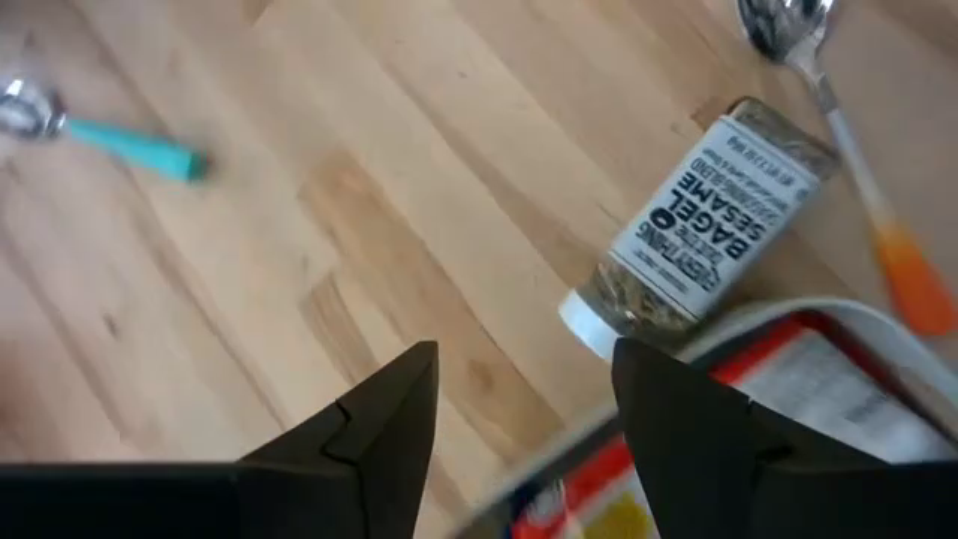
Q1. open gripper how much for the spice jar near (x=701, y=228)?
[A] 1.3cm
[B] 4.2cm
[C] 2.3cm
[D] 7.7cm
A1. B

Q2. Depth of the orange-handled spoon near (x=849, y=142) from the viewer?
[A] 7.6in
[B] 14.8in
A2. A

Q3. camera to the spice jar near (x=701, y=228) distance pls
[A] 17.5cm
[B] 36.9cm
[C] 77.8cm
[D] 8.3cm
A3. A

